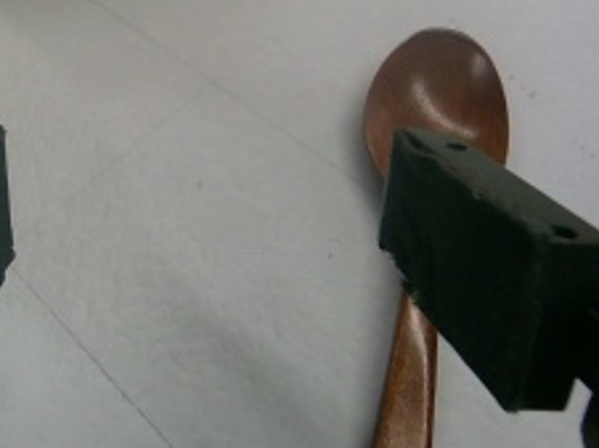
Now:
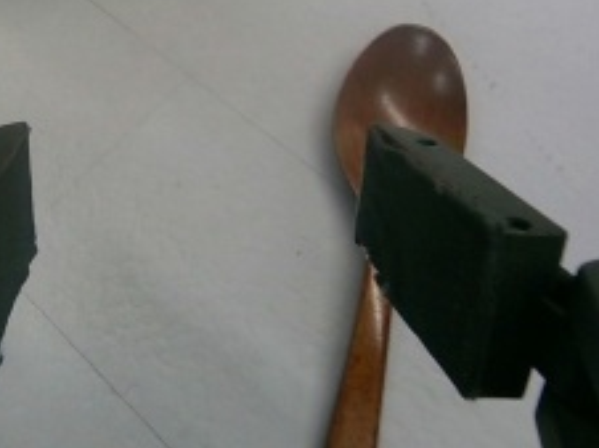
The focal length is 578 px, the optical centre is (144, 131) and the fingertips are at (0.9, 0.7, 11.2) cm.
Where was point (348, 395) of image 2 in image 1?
[393, 405]
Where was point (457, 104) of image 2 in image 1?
[495, 108]
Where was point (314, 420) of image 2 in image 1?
[352, 435]
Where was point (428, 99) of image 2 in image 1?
[463, 101]
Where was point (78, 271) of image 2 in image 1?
[90, 269]
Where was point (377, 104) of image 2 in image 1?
[409, 107]
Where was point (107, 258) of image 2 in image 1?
[122, 256]
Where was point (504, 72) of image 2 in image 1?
[542, 80]
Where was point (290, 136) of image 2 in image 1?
[317, 139]
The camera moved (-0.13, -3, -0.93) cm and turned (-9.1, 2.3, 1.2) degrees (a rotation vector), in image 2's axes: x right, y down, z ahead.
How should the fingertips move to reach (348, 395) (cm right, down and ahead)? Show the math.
In image 1: (393, 405)
Lens distortion: small
Corrected for the turn = (393, 405) rotated by (9.1, -2.3, -1.2) degrees = (357, 292)
Disparity in y = 292 - 395 = -103 px
Pixels from centre = 292 - 131 = 161 px
Depth = (focal length * move down - pixels from centre * move ahead) / disparity = (578 * (-3) - 161 * (-0.93)) / (-103) = (-1734 - (-149.73)) / (-103) = -1584.27 / (-103) = 15.4 cm
Right of the camera = (x - centre x) * depth / focal length = (348 - 144) * 15.4 / 578 = 5.4 cm
Down from the camera = (y - centre y) * depth / focal length = (395 - 131) * 15.4 / 578 = 7.0 cm
From the fingertips = (right, down, depth) - fingertips = (5.4, 7.0, 15.4) - (0.9, 0.7, 11.2) = (4.5, 6.3, 4.2) cm
Between the fingers? no
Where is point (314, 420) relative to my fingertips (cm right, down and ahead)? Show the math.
In image 1: (352, 435)
Lens distortion: small
Corrected for the turn = (352, 435) rotated by (9.1, -2.3, -1.2) degrees = (318, 319)
Disparity in y = 319 - 420 = -101 px
Pixels from centre = 319 - 131 = 188 px
Depth = (focal length * move down - pixels from centre * move ahead) / disparity = (578 * (-3) - 188 * (-0.93)) / (-101) = (-1734 - (-174.84)) / (-101) = -1559.16 / (-101) = 15.4 cm
Right of the camera = (x - centre x) * depth / focal length = (314 - 144) * 15.4 / 578 = 4.5 cm
Down from the camera = (y - centre y) * depth / focal length = (420 - 131) * 15.4 / 578 = 7.7 cm
From the fingertips = (right, down, depth) - fingertips = (4.5, 7.7, 15.4) - (0.9, 0.7, 11.2) = (3.6, 7.0, 4.2) cm
Between the fingers? no
